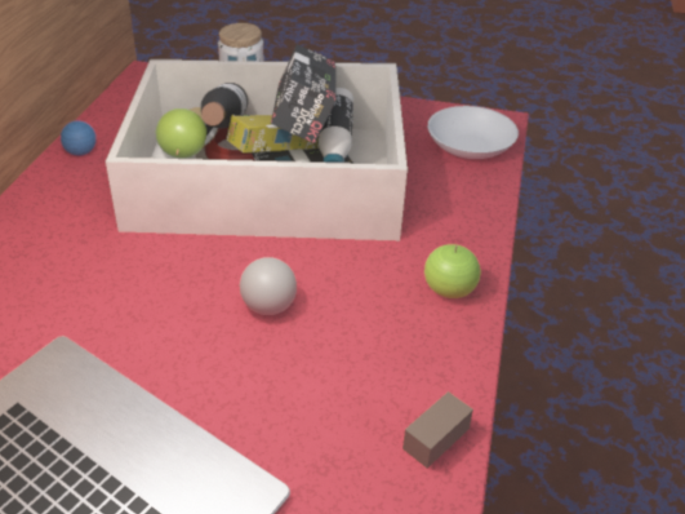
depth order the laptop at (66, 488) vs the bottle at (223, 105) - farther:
The bottle.
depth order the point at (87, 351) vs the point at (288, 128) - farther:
The point at (288, 128).
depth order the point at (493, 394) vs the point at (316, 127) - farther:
The point at (316, 127).
